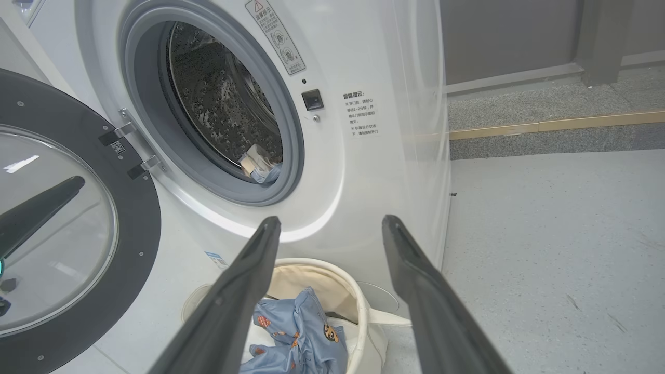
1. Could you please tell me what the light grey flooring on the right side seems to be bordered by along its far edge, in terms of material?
The far edge seems to be bordered by speckled stone.
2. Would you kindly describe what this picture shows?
A gripper's two dark fingers are pointed toward an open white front-loading machine with some fabric inside, and a pale basket holding blue patterned cloth sits below it.
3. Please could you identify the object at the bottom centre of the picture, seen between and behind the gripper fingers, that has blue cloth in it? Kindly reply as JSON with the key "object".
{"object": "laundry basket"}
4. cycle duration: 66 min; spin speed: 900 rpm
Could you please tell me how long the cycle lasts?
The cycle lasts 66 minutes.
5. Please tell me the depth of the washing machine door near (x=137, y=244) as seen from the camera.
49.0 centimeters
